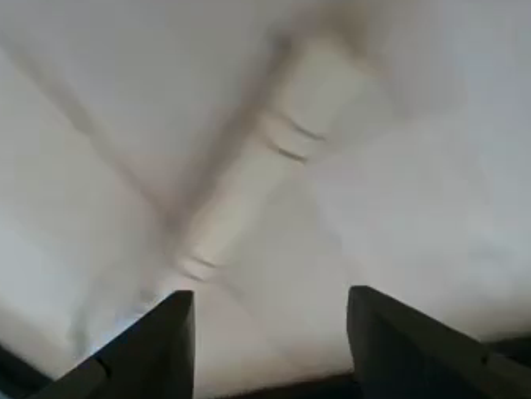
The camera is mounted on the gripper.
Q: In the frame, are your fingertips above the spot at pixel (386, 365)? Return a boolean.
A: True
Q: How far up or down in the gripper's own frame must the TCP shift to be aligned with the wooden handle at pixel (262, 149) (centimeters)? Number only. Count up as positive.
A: 2.2
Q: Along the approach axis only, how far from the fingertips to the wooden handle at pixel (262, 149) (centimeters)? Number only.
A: 5.6
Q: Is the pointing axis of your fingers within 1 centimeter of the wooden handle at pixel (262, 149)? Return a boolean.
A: False
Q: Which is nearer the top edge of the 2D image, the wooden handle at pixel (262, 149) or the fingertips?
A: The wooden handle at pixel (262, 149)
